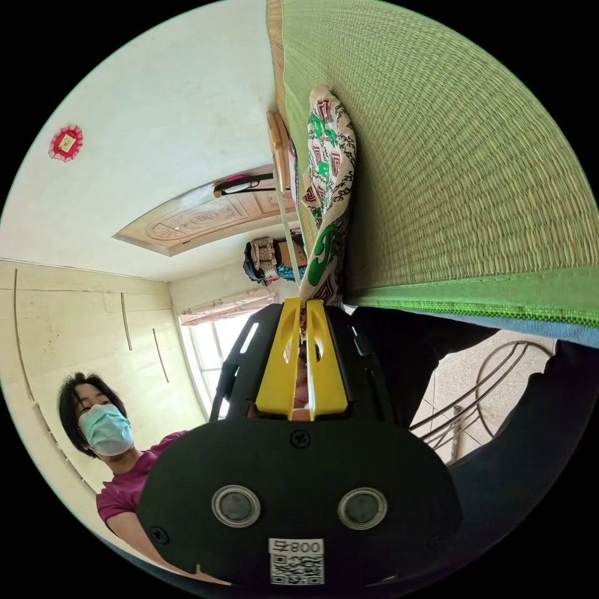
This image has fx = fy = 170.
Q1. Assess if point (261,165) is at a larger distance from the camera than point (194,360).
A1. no

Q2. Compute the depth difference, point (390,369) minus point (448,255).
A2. About 16.3 cm.

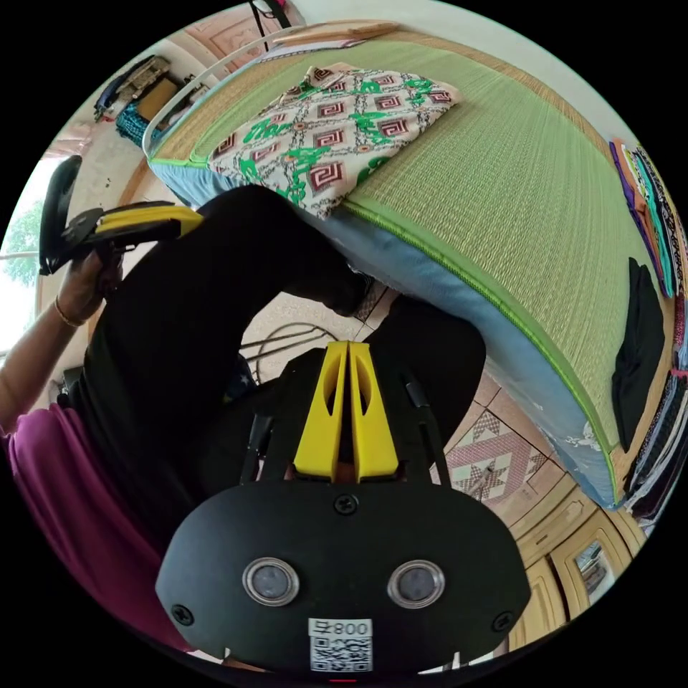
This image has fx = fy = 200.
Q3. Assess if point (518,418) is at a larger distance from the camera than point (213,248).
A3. yes

